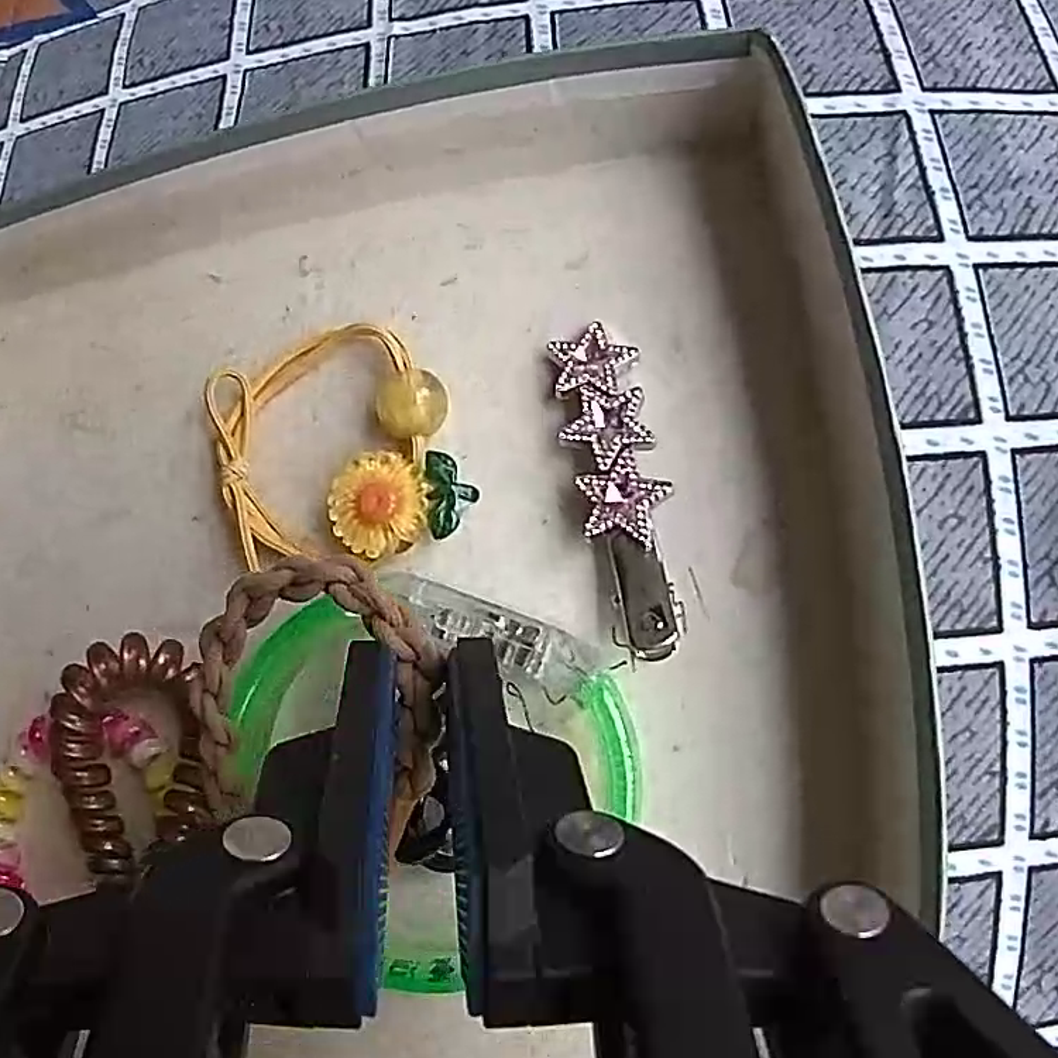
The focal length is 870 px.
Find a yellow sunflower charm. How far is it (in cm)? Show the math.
Location: (375, 502)
Edges: (327, 506), (426, 506)
Apparent span = 426 - 327 = 99 px
Real span ≈ 1.8 cm
Distance from the camera = focal length × real span / apparent span = 870 × 1.8 / 99 = 15.8 cm
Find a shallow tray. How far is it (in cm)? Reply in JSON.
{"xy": [665, 203], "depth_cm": 17.0}
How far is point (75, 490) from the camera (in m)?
0.196
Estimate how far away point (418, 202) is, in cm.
18.8
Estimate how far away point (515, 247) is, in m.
0.177
